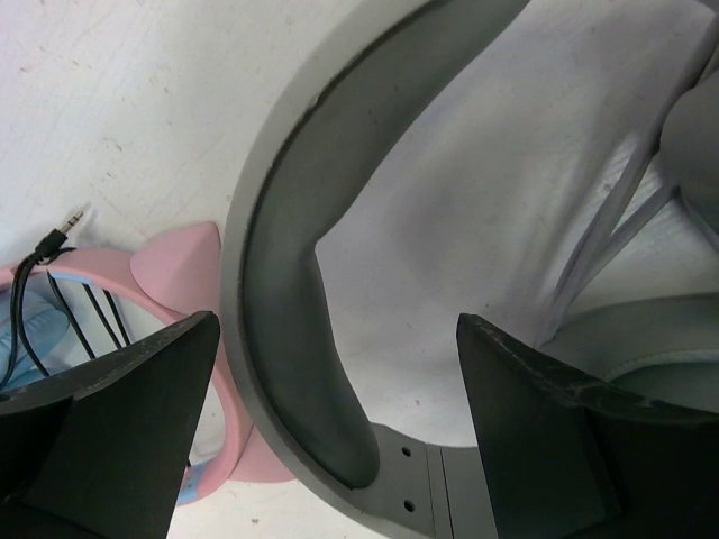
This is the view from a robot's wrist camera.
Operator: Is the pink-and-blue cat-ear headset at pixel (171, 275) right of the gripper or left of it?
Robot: left
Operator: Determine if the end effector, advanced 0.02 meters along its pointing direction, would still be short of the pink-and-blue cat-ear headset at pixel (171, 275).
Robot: yes
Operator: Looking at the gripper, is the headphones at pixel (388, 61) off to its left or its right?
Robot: right
